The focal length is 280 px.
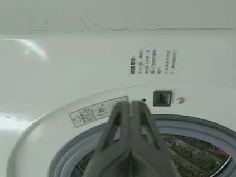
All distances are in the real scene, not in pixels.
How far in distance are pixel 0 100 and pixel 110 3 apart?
0.563 ft

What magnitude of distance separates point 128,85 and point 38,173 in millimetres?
239

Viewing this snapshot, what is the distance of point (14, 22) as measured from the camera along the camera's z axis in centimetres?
28.9

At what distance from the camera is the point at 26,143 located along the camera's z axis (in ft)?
1.277

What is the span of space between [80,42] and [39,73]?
6.1 centimetres

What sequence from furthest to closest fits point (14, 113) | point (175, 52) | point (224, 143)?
point (224, 143)
point (14, 113)
point (175, 52)

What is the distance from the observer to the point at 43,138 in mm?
388

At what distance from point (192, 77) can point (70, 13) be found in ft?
0.486

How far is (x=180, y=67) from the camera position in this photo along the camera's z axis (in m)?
0.286

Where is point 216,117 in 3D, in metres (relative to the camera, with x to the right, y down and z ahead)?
(0.130, 0.038, 0.357)

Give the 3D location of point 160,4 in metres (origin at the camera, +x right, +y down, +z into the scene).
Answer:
(0.049, -0.096, 0.315)

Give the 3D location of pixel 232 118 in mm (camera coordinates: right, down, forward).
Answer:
(152, 40, 358)

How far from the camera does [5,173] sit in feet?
1.360

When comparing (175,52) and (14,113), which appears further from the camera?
(14,113)

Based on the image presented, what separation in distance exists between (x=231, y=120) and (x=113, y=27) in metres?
0.207

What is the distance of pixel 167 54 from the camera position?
278 millimetres

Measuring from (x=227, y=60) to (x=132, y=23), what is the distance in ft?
0.342

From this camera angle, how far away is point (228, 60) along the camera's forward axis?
0.279 metres

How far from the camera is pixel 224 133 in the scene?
373 mm

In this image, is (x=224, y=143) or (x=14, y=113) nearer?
(x=14, y=113)

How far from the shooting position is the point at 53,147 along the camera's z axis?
15.73 inches

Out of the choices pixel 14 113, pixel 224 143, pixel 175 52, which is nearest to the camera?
pixel 175 52
